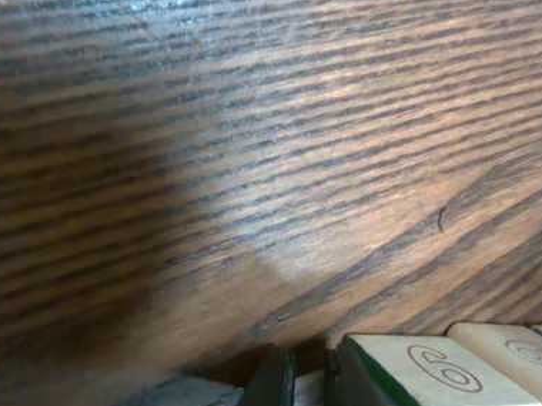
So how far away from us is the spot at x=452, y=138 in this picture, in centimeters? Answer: About 10.0 centimeters from the camera.
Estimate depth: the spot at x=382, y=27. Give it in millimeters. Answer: Around 88 millimeters.
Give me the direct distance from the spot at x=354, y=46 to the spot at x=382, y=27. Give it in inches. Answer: Somewhere around 0.3 inches.
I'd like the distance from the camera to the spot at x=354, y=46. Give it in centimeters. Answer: It's about 8.6 centimeters away.
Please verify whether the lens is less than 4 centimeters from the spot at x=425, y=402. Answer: no
